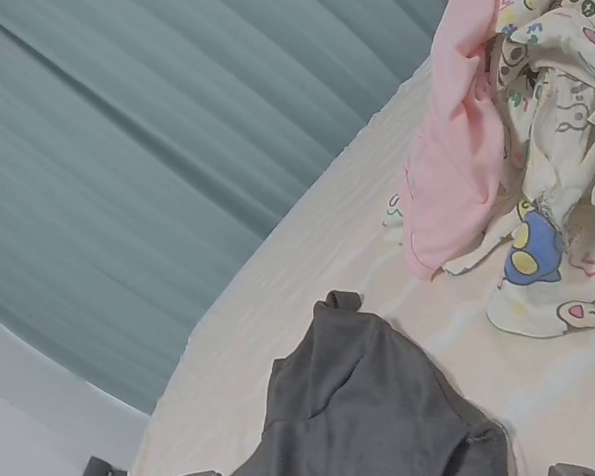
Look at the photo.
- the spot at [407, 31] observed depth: 4.3 feet
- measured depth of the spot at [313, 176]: 5.2 feet
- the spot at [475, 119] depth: 0.6 feet
